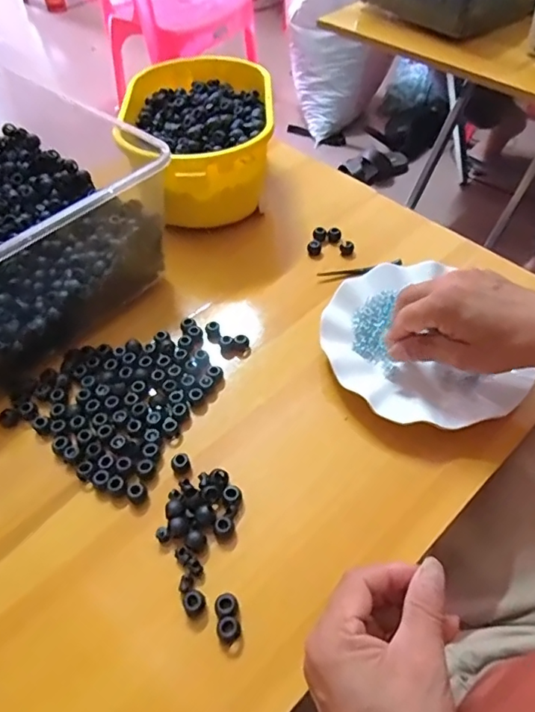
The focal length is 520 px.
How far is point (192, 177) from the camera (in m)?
0.56
